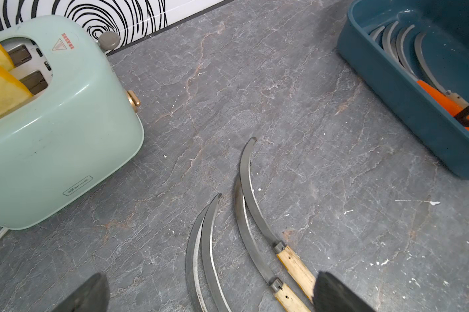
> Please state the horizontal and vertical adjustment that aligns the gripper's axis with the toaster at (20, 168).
0.188 metres left and 0.024 metres down.
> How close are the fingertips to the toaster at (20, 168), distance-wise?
0.230 metres.
